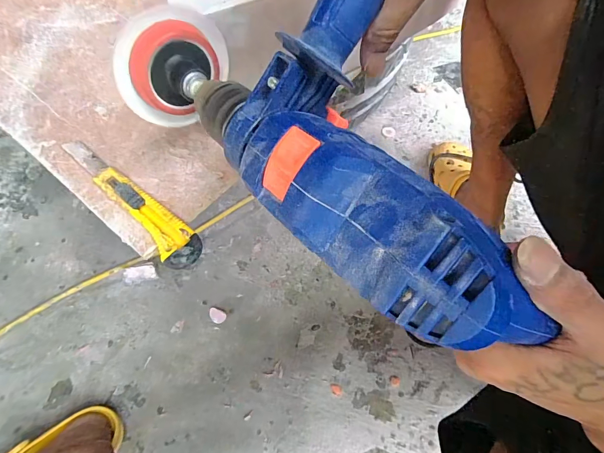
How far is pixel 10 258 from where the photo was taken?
2.012ft

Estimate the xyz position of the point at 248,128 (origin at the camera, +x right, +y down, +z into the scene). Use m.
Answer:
(-0.030, -0.055, 0.196)

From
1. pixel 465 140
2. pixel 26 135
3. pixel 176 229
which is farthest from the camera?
pixel 465 140

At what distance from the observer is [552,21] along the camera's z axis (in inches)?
13.51

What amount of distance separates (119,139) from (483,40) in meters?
0.434

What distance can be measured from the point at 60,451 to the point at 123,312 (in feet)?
0.669

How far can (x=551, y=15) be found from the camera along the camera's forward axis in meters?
0.342

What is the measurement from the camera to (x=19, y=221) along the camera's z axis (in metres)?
0.638

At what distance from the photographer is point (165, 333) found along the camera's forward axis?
0.576m

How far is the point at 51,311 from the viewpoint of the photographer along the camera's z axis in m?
0.577

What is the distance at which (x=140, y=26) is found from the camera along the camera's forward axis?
10.23 inches

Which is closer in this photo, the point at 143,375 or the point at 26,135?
the point at 26,135

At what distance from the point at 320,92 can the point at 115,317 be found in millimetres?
544

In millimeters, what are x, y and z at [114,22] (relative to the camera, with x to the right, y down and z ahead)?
(-253, -275, 475)

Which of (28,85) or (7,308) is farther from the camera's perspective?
(7,308)

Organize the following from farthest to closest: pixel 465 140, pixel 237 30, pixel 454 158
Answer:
pixel 465 140 > pixel 454 158 > pixel 237 30

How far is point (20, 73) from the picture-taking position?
42.7 cm

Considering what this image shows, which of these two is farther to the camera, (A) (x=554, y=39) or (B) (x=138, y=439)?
(B) (x=138, y=439)

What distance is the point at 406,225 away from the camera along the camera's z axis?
0.150m

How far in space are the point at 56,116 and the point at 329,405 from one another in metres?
0.535

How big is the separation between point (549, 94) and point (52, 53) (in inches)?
23.20

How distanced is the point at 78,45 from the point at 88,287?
37.4cm

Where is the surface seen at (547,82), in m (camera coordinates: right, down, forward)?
(0.257, -0.151, 0.367)
